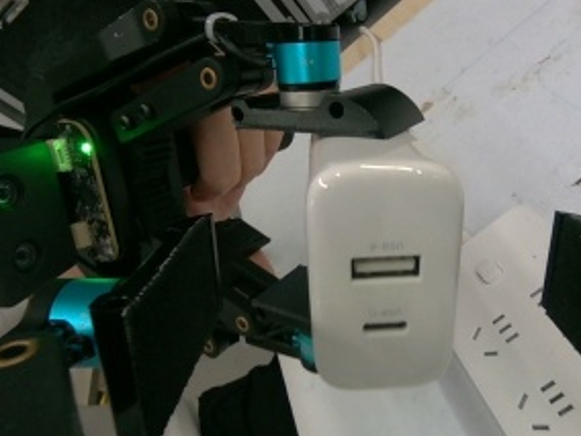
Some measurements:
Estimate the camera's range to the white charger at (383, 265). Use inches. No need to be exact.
3
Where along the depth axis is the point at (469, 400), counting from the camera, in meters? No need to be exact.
0.25
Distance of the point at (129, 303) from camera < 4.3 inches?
yes
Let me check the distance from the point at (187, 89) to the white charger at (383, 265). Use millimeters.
83
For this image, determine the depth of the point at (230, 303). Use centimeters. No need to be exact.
16
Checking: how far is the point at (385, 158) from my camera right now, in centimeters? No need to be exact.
8
